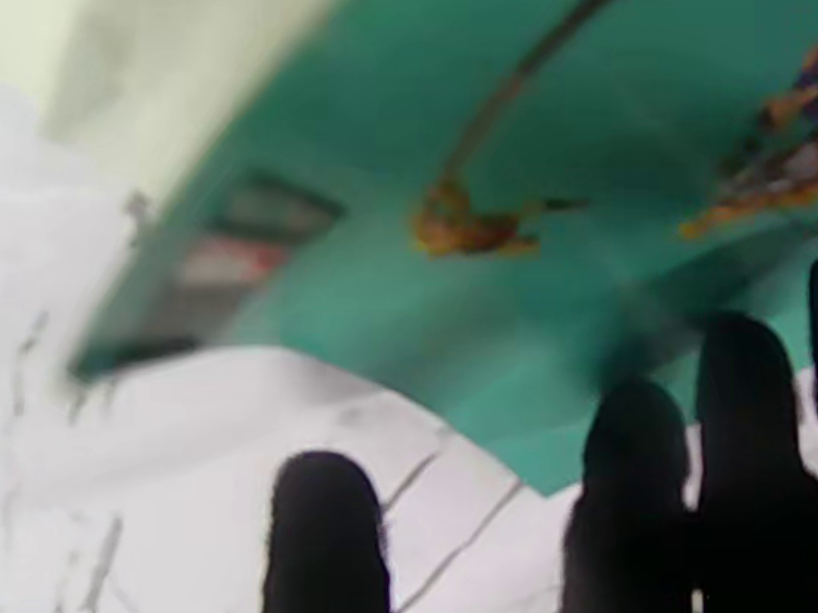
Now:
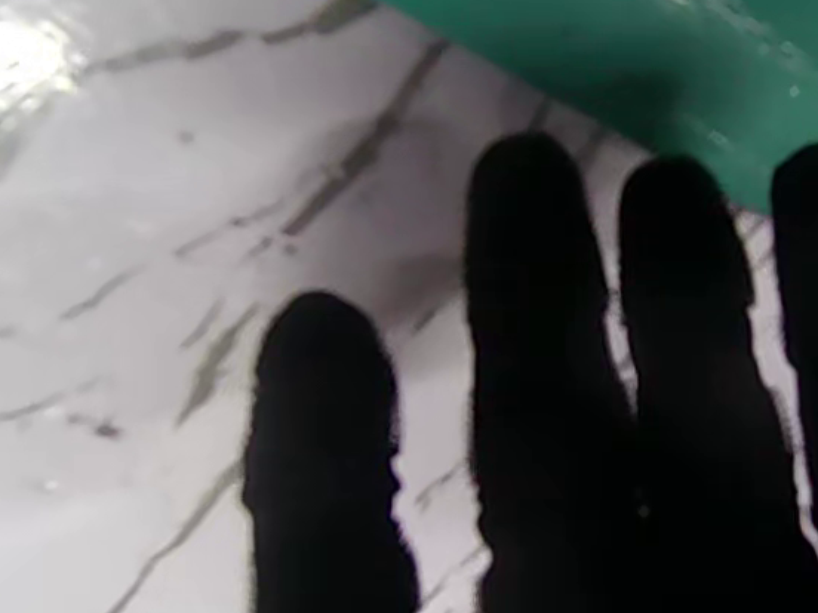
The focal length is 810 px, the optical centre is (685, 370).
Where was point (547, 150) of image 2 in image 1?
moved
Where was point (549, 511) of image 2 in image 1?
moved
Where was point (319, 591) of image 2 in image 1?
moved
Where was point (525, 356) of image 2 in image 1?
moved
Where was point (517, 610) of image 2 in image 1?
on the gripper
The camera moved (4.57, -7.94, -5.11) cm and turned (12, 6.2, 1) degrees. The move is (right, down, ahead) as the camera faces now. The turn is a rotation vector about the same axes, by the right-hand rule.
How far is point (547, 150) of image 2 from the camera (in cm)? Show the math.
Same point in image 1: it moved, so can't triangulate
Estimated depth ≈ 10.9 cm
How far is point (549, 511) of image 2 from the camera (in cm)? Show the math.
Same point in image 1: it moved, so can't triangulate
Estimated depth ≈ 9.2 cm
